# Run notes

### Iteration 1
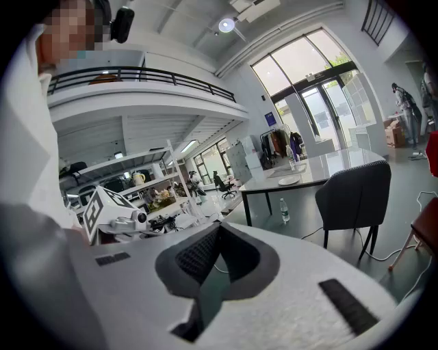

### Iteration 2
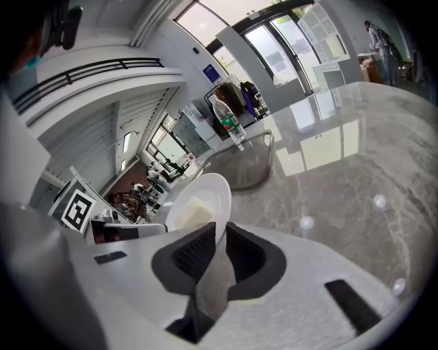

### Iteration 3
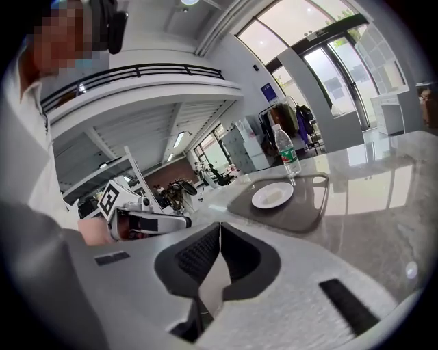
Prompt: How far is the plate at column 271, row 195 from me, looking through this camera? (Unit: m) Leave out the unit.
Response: 0.36

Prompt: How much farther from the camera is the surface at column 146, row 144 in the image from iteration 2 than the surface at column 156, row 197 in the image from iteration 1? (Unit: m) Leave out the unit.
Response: 3.09

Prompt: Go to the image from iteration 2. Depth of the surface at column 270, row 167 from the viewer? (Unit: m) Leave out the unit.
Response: 0.22

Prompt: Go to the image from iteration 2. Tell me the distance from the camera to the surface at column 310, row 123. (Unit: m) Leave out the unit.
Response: 0.23

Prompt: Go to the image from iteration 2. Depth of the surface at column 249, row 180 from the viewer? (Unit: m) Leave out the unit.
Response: 0.23

